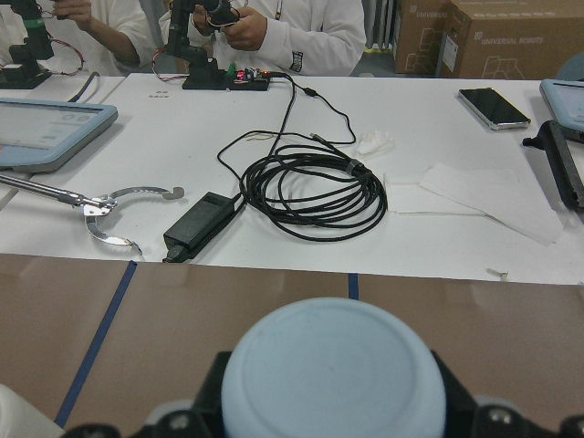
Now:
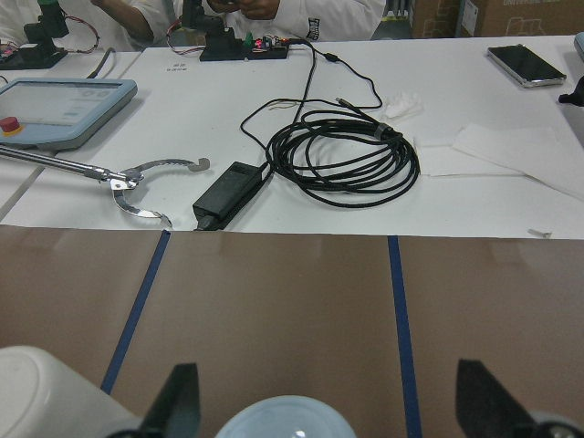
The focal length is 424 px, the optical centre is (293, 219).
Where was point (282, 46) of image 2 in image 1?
[263, 78]
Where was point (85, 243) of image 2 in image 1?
[51, 271]
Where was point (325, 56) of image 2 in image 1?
[304, 90]
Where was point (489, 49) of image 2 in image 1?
[460, 91]
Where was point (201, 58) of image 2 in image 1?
[183, 87]
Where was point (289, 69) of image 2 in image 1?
[269, 101]
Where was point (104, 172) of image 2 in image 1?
[78, 198]
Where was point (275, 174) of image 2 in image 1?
[247, 205]
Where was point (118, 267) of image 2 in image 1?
[82, 297]
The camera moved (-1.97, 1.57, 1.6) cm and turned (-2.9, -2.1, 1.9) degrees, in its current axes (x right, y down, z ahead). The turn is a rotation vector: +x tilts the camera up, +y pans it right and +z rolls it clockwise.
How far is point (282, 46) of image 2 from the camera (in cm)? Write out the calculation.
In image 1: (263, 78)
Lens distortion: small
Without the rotation = (263, 78) rotated by (2.9, 2.1, -1.9) degrees = (273, 55)
Shift in x = 273 − 282 = -9 px, too small to triangulate
Depth by eye ≈ 95.7 cm
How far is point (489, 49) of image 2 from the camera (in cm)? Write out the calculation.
In image 1: (460, 91)
Lens distortion: small
Without the rotation = (460, 91) rotated by (2.9, 2.1, -1.9) degrees = (476, 59)
Shift in x = 476 − 489 = -13 px
Pixels from centre = 476 − 293 = 183 px
Depth = (focal length × move right − pixels from centre × move ahead) / shift = (424 × (-1.97) − 183 × 1.6) / (-13) = (-835.28 − 292.8) / (-13) = -1128.08 / (-13) = 86.8 cm
